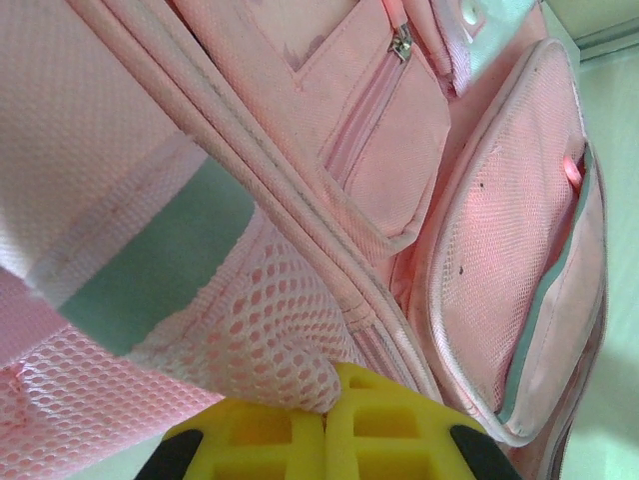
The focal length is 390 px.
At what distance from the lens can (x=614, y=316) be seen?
1.781 feet

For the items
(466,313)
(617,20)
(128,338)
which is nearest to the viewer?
(128,338)

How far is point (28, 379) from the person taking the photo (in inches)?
2.98

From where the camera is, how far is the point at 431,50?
0.185m

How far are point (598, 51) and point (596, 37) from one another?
0.020 m

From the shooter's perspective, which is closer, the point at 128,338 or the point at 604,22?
the point at 128,338

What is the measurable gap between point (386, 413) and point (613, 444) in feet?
2.140

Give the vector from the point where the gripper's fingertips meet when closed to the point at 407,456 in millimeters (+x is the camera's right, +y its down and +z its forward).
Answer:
(12, -2, -35)

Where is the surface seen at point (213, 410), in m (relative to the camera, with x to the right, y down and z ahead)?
(-0.019, 0.030, 0.070)

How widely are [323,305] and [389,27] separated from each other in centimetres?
14.2

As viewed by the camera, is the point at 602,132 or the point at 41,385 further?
the point at 602,132

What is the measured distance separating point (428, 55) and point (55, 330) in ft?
0.605

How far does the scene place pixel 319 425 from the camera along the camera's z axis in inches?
2.55

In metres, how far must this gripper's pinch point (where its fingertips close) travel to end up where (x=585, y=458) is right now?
0.655

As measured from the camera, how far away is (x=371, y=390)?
0.248 feet

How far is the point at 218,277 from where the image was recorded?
0.205 ft

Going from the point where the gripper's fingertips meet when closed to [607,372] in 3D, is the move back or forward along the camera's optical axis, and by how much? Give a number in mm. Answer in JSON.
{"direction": "forward", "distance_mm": 450}

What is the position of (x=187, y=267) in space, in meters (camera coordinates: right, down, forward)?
(-0.021, 0.004, 0.061)

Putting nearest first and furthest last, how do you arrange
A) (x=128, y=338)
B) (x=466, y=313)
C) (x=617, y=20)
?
(x=128, y=338) < (x=466, y=313) < (x=617, y=20)

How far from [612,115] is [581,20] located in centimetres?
14.1

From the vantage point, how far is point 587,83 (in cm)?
59.1

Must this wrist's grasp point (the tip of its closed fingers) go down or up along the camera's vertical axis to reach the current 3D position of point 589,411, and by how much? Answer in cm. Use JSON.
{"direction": "down", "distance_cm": 21.0}

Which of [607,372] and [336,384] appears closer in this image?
[336,384]

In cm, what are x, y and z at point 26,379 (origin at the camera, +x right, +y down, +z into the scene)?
(-5.7, 2.7, 7.6)

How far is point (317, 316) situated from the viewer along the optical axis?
0.075 m

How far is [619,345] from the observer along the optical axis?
0.536 metres

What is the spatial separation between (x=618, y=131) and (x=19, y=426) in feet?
2.342
